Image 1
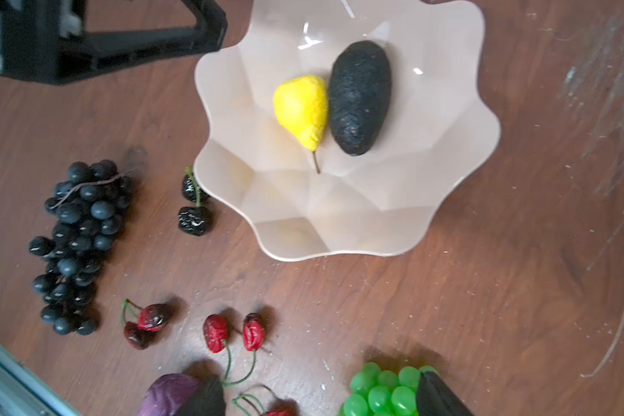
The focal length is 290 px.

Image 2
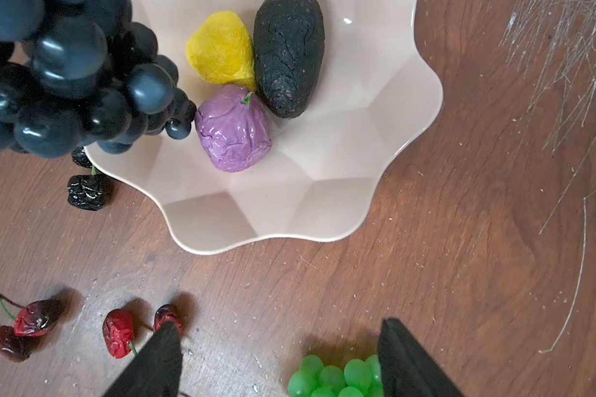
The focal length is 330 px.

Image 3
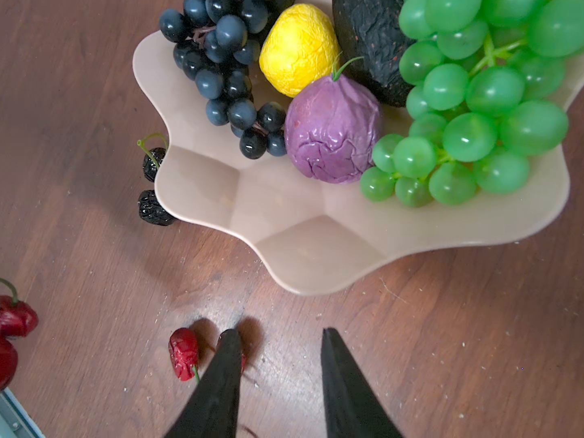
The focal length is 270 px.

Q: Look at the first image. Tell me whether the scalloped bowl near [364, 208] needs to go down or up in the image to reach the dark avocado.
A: Up
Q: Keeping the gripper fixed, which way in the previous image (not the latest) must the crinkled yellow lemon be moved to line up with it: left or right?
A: Right
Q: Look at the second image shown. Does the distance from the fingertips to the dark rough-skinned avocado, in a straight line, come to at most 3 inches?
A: No
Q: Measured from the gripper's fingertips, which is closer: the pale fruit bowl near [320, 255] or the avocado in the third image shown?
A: The pale fruit bowl
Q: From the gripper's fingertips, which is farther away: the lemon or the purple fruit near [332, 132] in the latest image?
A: The lemon
